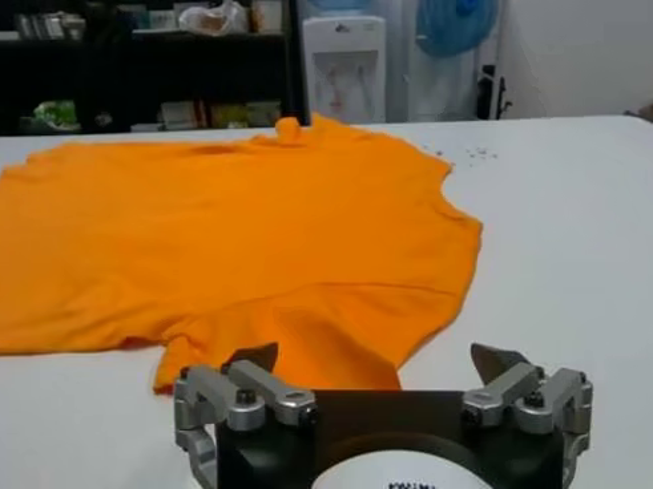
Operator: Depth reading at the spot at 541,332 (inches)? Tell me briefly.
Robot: Depth: 10.4 inches.
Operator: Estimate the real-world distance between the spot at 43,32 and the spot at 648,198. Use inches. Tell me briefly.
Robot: Close to 80.8 inches.
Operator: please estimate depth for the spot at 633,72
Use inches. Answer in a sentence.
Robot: The depth is 75.2 inches.
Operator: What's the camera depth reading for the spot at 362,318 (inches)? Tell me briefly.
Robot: 11.0 inches or so.
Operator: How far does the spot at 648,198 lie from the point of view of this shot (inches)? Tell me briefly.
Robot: 16.0 inches.
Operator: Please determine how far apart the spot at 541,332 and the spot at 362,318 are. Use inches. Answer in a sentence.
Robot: They're about 4.4 inches apart.
